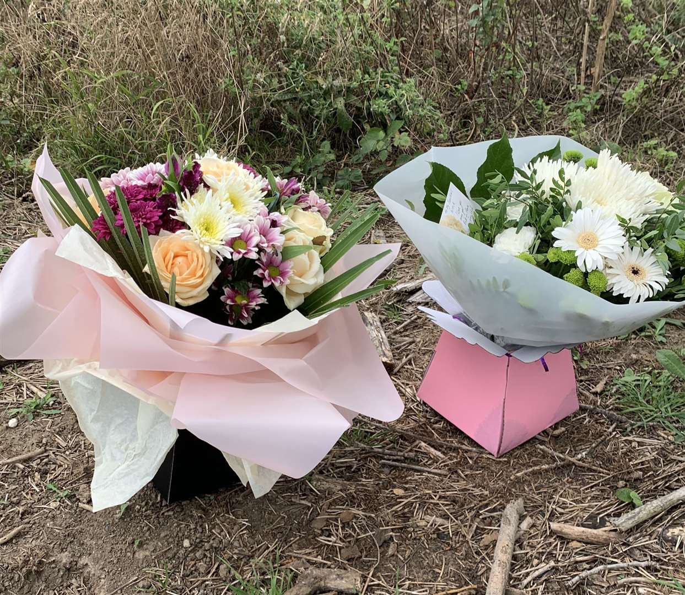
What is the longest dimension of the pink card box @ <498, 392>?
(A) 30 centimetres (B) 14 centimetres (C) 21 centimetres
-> C
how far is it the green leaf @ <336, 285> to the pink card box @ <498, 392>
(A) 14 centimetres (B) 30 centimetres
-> B
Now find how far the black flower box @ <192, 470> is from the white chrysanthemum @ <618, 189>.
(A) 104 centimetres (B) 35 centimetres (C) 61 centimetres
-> C
